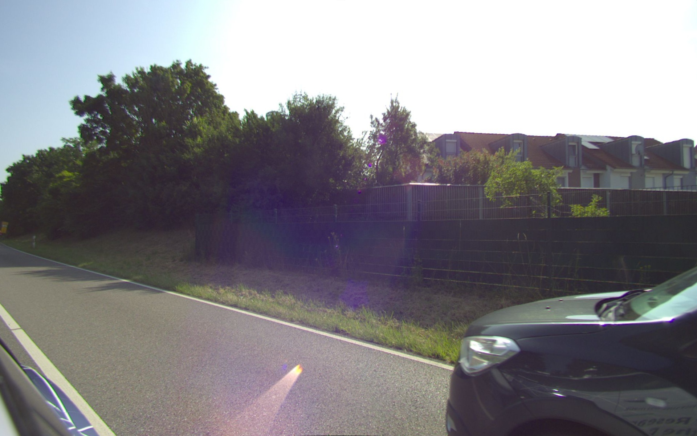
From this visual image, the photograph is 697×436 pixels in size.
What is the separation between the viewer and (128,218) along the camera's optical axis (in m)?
27.5

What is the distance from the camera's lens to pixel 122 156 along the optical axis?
26679 mm

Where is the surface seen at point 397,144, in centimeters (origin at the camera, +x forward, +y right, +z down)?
(1979, 298, -385)

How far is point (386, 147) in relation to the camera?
65.6 ft

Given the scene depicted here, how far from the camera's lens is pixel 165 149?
896 inches

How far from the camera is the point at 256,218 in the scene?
18.2 meters

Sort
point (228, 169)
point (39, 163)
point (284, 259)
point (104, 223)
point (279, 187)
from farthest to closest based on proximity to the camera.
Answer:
point (39, 163), point (104, 223), point (228, 169), point (279, 187), point (284, 259)

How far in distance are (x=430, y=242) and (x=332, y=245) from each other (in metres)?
2.69

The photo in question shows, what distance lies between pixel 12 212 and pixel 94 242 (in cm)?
4914

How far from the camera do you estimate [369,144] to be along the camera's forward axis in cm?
2043

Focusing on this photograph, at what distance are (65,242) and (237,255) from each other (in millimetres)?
34168

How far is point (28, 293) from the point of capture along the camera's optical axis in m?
8.34

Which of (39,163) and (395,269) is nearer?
(395,269)

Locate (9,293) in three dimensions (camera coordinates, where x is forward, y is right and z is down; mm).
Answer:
(8350, -7689, 1709)

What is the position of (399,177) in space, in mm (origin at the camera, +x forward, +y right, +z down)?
(20456, 3172, -2172)

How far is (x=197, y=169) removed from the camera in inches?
882

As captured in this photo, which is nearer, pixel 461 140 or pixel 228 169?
pixel 228 169

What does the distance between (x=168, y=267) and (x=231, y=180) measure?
7021mm

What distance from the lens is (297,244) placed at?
10395 millimetres

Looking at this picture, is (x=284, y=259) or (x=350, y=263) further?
(x=284, y=259)

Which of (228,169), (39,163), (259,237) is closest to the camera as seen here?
(259,237)

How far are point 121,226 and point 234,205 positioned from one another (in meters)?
16.8

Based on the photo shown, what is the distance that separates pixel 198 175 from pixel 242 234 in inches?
382
